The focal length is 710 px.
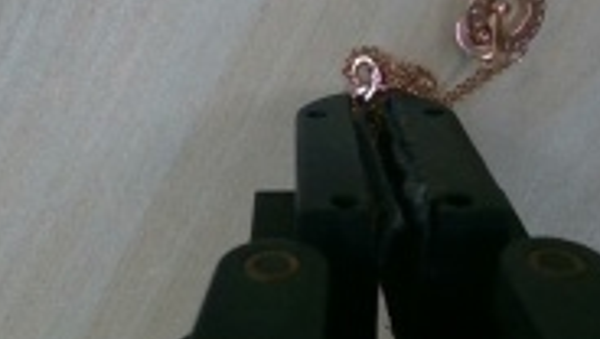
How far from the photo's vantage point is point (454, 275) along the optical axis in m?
0.08

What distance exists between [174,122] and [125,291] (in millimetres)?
31

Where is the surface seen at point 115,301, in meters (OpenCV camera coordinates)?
(-0.031, 0.022, 0.121)

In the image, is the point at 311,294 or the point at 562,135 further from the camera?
the point at 562,135

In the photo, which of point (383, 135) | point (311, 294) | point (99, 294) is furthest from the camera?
point (99, 294)

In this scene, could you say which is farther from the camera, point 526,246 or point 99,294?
point 99,294

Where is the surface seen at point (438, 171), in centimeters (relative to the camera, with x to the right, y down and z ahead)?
(1.5, 0.0, 7.8)

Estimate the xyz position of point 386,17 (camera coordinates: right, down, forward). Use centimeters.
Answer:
(1.3, -2.3, 10.3)

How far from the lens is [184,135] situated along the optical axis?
112mm

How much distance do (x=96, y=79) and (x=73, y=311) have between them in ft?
0.13

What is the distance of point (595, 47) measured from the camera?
102 millimetres

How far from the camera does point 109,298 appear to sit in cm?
12.1

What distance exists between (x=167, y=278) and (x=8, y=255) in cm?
2.7

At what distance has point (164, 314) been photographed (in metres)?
0.12

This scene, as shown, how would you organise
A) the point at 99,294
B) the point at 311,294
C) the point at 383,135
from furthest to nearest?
the point at 99,294
the point at 383,135
the point at 311,294

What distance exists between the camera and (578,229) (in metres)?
0.11

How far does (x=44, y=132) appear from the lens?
0.373ft

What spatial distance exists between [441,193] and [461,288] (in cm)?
1.1

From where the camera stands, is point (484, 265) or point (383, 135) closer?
point (484, 265)

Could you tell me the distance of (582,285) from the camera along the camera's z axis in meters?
0.07

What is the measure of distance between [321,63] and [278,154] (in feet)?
0.05

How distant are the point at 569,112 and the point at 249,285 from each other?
0.200 ft

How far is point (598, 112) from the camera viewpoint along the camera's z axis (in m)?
0.10
